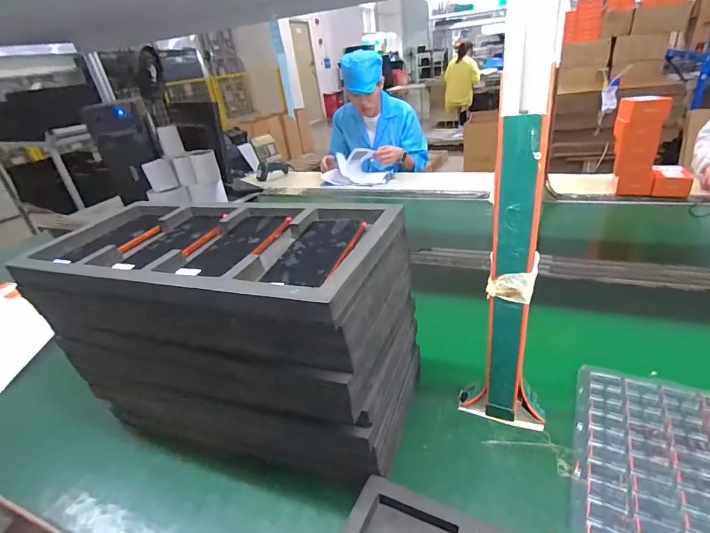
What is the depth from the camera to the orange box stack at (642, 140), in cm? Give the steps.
Opposite edges: (647, 96), (623, 195)
Actual span across the line of sight ≈ 32.9 cm
Span in pixels = sqrt((647 - 623)^2 + (195 - 96)^2) = 102 px
Focal length ≈ 390 px
Distance = focal length * actual span / span in pixels = 390 * 32.9 / 102 = 125.8 cm
